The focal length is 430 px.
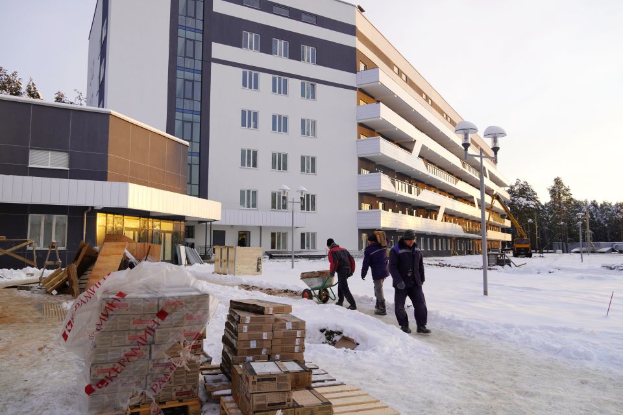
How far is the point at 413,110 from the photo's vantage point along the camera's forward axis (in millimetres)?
49312

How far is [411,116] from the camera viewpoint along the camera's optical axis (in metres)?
52.0

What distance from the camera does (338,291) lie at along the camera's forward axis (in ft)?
36.8

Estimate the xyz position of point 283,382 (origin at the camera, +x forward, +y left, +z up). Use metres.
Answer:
(3.98, 0.26, -1.61)

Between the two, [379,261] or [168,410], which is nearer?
[168,410]

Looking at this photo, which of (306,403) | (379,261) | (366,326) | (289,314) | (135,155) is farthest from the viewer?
(135,155)

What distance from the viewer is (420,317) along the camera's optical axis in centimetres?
866

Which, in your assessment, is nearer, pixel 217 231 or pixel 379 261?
pixel 379 261

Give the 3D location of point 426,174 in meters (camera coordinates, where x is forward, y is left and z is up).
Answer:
(52.00, -13.76, 3.94)

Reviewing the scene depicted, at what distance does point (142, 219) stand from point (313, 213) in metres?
16.1

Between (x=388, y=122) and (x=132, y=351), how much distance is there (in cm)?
4083

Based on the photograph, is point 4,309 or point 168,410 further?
point 4,309

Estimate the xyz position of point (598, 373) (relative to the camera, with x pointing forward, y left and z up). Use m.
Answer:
(6.12, -4.05, -2.35)

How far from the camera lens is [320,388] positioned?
4.75 metres

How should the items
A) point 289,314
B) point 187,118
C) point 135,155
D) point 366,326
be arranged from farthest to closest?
point 187,118
point 135,155
point 366,326
point 289,314

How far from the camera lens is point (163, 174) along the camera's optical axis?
27.5 metres

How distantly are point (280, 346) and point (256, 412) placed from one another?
137 centimetres

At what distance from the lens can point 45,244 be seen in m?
21.8

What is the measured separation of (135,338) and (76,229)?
2110cm

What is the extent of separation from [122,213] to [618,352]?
78.2 feet

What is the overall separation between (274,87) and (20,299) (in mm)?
29980

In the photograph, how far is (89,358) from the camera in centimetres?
409

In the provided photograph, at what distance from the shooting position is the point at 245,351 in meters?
4.99
